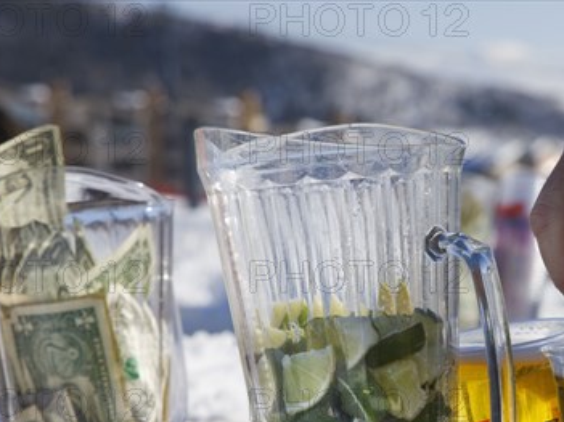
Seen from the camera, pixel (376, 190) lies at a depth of 102 centimeters.
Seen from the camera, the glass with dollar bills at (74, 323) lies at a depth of 115 centimeters.
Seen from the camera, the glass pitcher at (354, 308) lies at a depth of 100 centimeters.
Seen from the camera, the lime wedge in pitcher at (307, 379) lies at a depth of 100 centimeters.
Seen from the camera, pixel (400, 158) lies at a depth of 102 centimeters.
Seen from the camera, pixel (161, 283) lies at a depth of 122 centimeters.
